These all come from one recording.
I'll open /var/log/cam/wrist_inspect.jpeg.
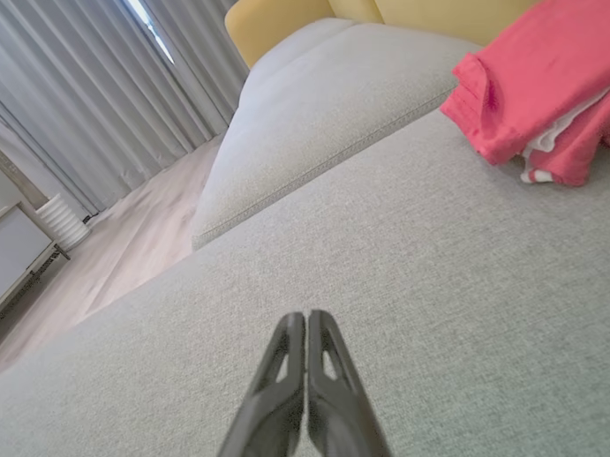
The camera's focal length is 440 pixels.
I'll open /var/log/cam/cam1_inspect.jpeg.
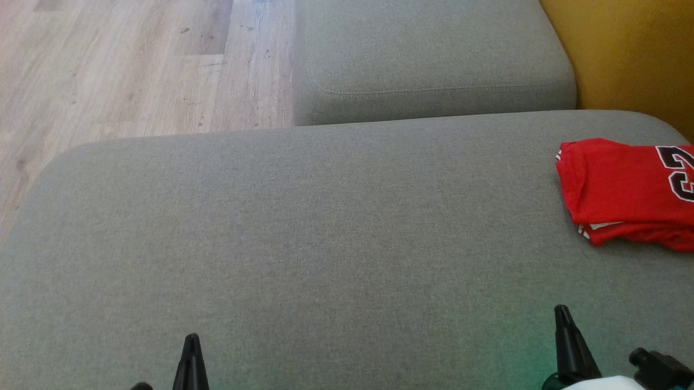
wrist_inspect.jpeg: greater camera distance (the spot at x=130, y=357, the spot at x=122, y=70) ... spot at x=122, y=70
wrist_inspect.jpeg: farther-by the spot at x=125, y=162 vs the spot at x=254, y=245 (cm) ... 348.2
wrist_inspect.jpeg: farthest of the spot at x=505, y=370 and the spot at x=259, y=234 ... spot at x=259, y=234
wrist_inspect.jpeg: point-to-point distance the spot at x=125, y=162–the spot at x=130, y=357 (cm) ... 386.4
